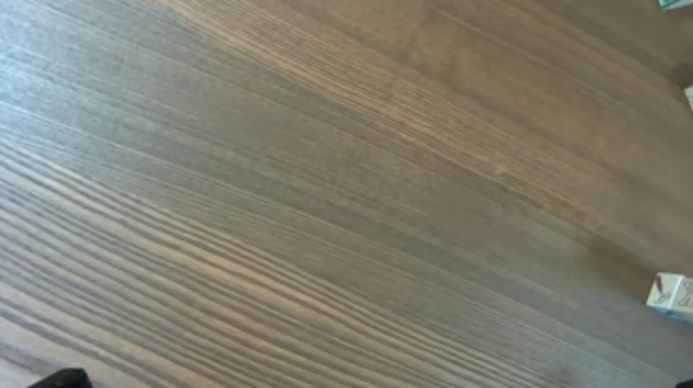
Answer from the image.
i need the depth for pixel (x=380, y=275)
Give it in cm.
Approximately 44.4cm.

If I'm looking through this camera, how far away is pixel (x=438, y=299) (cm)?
Close to 45.1cm.

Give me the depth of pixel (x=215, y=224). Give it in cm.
Looks like 42.3cm.

